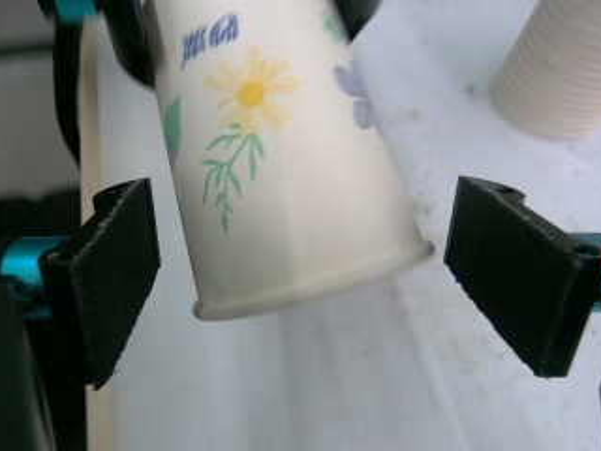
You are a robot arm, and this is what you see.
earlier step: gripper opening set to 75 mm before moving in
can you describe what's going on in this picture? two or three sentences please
a pale cup with a yellow flower and green leaves printed on it sits between two black gripper pads. another pale cup with ridged sides is in the upper right corner. the surface behind them is whitish with some faint marks, and the left side is dark and blurry.
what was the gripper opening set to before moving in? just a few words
it was 75 mm
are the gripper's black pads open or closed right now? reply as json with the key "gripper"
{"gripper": "open"}
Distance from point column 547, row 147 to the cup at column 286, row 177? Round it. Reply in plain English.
Roughly 24 centimeters.
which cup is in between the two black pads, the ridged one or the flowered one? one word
flowered
